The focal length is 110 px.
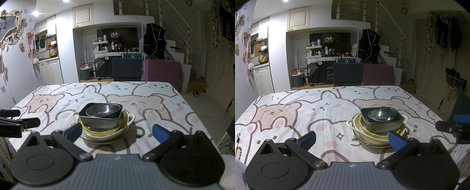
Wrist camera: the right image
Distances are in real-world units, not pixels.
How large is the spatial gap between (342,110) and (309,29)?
2086 millimetres

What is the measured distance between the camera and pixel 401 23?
2098mm

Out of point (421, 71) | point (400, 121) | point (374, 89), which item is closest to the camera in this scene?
point (400, 121)

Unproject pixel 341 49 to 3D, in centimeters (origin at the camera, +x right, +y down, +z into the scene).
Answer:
(-24.5, -134.3, 233.7)

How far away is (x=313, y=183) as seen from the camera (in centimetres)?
4.3

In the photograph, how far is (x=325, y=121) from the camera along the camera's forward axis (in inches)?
18.23

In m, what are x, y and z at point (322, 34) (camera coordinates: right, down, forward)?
(-0.670, -1.675, 2.051)

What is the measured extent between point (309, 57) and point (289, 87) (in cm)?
77.8

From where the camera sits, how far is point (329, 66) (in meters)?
2.168

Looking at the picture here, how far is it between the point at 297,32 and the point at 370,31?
60.57 inches

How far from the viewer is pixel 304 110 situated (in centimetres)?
53.1

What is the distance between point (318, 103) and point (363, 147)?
1.201 ft

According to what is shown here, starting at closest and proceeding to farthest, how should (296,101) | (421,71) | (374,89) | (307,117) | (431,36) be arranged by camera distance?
(307,117) < (296,101) < (374,89) < (431,36) < (421,71)

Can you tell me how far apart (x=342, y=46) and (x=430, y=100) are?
2626mm

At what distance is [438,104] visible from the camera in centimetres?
212.7

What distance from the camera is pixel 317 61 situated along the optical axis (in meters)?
2.069

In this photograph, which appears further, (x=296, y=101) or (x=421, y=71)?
(x=421, y=71)

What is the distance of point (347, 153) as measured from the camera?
12.82 inches

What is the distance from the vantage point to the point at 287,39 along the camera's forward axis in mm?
1635

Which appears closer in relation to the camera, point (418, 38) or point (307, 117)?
point (307, 117)

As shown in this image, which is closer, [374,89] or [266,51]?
[374,89]

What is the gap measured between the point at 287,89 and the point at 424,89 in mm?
3504

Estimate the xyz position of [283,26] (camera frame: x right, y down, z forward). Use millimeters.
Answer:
(-1354, -1587, 1395)
